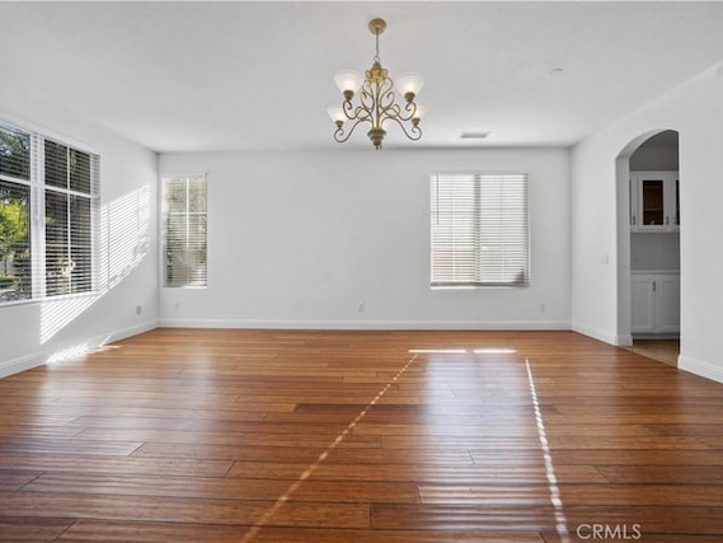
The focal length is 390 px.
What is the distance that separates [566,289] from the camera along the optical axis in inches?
232

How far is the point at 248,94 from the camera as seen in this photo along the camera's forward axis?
3.94 m

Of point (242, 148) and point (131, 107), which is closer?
point (131, 107)

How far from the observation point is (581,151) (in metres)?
5.56

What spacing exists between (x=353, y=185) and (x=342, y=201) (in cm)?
31

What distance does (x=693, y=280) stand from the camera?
3.59 metres

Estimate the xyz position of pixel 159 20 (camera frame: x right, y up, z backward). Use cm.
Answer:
(-141, 174, -270)

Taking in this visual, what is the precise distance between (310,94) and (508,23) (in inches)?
76.6

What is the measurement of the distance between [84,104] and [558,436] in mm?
5269

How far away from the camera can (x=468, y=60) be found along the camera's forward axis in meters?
3.25

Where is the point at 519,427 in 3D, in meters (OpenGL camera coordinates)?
(0.96, -0.95, -2.38)

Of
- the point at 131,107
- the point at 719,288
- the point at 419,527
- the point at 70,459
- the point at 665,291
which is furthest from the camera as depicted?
the point at 665,291

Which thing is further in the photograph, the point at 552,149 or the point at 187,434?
the point at 552,149

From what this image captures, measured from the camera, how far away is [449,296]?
5964 millimetres

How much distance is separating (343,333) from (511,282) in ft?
8.75

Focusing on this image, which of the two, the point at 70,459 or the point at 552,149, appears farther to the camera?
the point at 552,149

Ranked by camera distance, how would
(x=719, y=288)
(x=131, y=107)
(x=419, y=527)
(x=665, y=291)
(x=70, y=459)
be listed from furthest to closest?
(x=665, y=291), (x=131, y=107), (x=719, y=288), (x=70, y=459), (x=419, y=527)

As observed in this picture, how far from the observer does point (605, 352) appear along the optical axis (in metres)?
4.41

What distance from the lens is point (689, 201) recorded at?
3.63 meters

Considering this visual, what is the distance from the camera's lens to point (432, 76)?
3.53 metres

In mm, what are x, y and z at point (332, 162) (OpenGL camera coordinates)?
(-450, 1679, -5974)

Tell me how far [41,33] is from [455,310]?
5431mm

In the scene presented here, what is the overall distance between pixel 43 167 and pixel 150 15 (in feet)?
8.02
